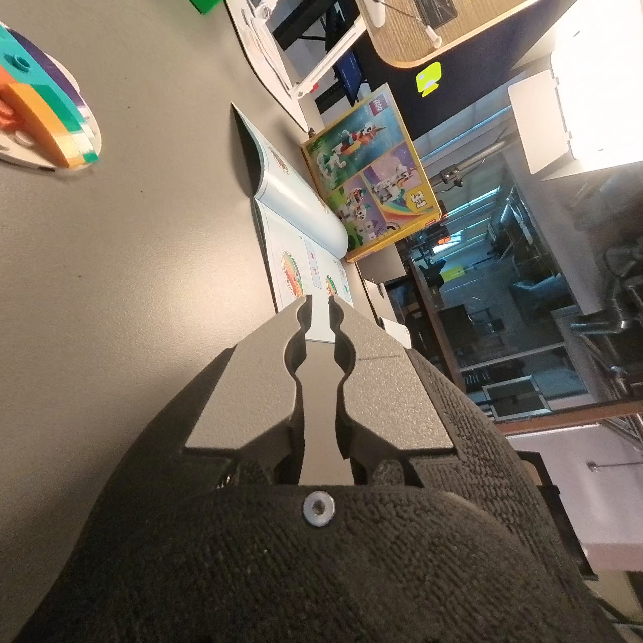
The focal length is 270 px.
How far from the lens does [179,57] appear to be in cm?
21.2

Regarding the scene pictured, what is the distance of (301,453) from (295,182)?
249mm

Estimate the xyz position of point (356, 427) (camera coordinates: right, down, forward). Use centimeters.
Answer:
(0.9, 2.7, 6.9)

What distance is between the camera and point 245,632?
0.123 feet

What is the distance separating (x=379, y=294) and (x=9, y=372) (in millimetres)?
506

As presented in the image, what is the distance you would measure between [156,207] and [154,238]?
0.070ft

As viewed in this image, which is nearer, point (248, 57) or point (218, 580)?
point (218, 580)

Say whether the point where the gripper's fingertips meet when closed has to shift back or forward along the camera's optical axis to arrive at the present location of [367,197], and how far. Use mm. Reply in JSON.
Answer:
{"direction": "forward", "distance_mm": 231}

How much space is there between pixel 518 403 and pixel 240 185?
2.115m

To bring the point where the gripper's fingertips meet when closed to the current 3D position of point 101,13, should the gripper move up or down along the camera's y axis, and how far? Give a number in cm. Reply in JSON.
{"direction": "up", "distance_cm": 16.6}

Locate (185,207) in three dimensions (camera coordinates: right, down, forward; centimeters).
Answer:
(-8.1, -6.8, 16.0)

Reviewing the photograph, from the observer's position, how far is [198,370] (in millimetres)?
129

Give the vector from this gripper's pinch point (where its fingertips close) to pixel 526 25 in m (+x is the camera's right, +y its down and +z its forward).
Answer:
(1.093, -1.562, 1.284)

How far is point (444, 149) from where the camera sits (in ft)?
14.792

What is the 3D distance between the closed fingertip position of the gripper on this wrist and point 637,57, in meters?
0.500

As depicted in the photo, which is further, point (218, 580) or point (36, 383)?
point (36, 383)

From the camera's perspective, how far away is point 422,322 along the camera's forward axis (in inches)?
110.14

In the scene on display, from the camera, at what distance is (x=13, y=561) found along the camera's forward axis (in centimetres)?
6.6

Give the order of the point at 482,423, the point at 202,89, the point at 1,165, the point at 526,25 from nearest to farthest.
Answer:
the point at 482,423, the point at 1,165, the point at 202,89, the point at 526,25

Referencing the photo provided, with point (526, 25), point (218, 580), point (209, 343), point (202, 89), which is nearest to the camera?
point (218, 580)

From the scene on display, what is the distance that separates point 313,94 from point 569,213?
3.968 meters

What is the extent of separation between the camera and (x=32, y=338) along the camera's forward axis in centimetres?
8.3

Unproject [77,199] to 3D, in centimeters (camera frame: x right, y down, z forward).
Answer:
(-9.9, -5.0, 10.9)

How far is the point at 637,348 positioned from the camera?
381.1cm

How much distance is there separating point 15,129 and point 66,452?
4.44 inches

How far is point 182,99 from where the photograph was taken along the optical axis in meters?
0.196

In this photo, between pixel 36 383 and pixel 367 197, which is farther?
pixel 367 197
